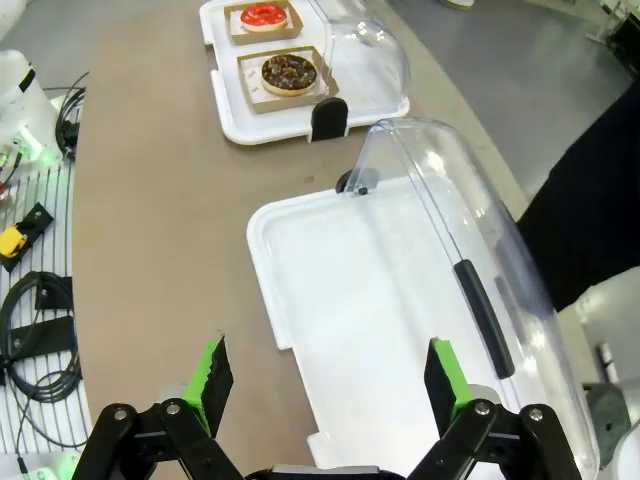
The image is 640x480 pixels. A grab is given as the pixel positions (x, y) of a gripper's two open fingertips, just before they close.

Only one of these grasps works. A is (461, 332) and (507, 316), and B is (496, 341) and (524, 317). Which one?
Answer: A

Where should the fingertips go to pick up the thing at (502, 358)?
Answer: [[465, 329], [500, 312]]

